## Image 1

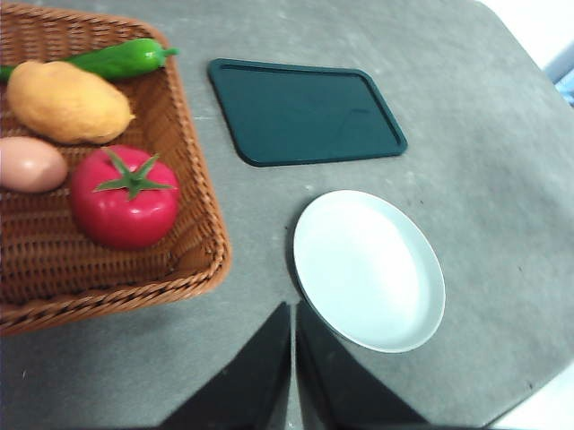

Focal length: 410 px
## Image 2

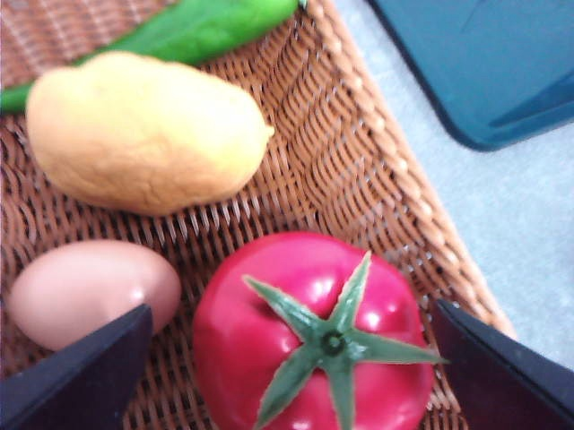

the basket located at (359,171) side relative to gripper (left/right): Right.
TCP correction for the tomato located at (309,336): Right by 0.4 cm, down by 0.4 cm.
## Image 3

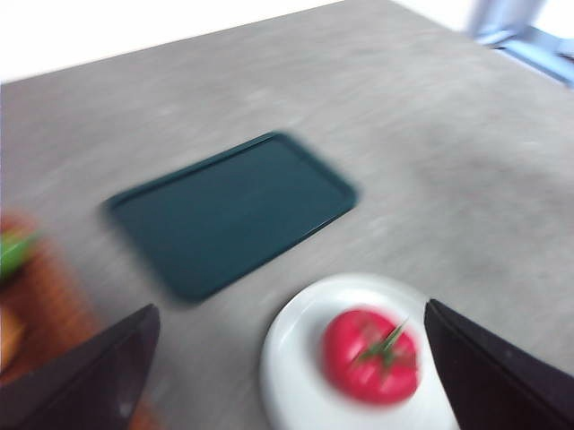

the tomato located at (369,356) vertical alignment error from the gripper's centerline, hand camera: Down by 14.5 cm.
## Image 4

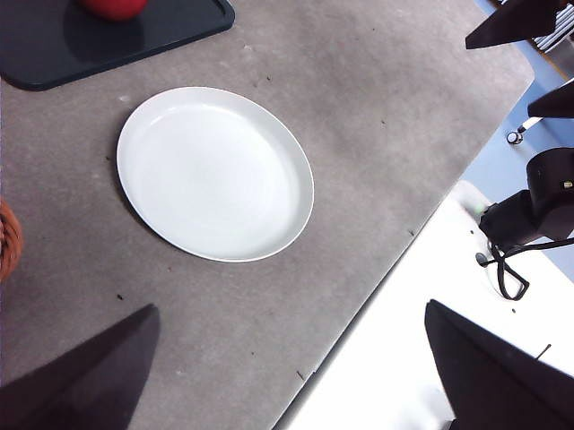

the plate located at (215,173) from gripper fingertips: 29.1 cm.
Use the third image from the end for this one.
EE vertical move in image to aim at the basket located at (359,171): Up.
